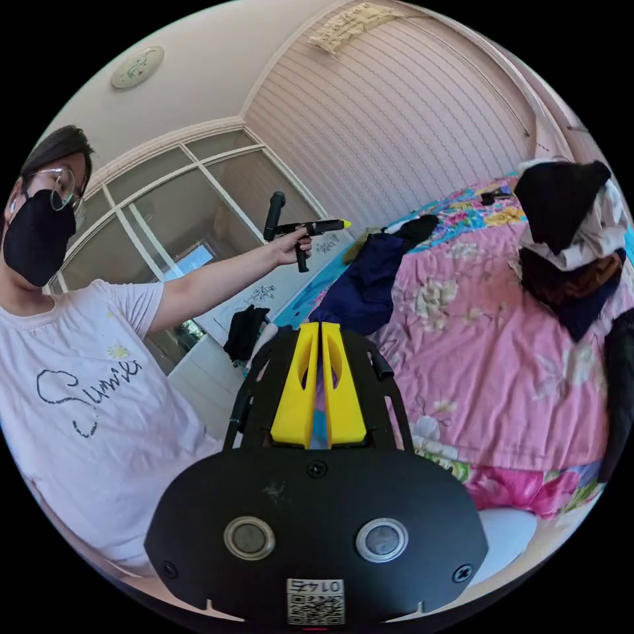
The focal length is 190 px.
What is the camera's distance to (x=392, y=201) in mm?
1669

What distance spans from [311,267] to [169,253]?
1452 millimetres

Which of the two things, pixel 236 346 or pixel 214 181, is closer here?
pixel 236 346

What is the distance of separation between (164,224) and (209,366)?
4.777 feet

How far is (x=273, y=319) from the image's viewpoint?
1646mm

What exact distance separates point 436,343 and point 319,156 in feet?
7.960

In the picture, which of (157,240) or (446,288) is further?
(157,240)

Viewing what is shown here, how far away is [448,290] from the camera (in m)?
0.487

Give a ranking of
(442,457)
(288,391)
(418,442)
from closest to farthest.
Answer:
1. (288,391)
2. (442,457)
3. (418,442)

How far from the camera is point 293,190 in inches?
85.20

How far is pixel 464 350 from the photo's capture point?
12.43 inches

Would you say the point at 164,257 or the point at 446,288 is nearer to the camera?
the point at 446,288

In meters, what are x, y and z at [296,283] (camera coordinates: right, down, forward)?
(-0.181, -0.386, 1.810)

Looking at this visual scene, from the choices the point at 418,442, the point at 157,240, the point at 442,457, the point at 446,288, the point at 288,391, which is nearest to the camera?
the point at 288,391

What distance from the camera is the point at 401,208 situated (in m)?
1.666

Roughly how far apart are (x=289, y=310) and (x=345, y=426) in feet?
5.301

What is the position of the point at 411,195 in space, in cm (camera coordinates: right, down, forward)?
(100.5, -132.1, 150.1)

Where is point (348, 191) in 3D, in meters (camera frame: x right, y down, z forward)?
(0.407, -1.569, 1.872)

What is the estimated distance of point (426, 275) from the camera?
633 millimetres

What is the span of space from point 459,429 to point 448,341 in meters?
0.207

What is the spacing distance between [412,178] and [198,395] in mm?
2873

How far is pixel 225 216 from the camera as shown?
1687mm

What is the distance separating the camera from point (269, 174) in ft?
6.559
